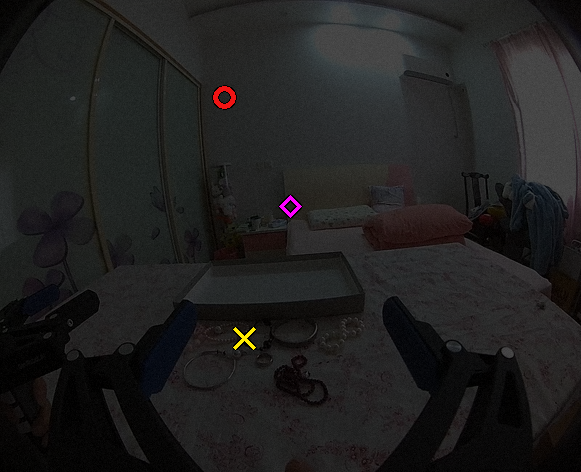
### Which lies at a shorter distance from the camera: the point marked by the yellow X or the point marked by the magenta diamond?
the point marked by the yellow X

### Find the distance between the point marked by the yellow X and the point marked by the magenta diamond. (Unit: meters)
2.14 m

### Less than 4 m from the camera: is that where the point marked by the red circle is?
yes

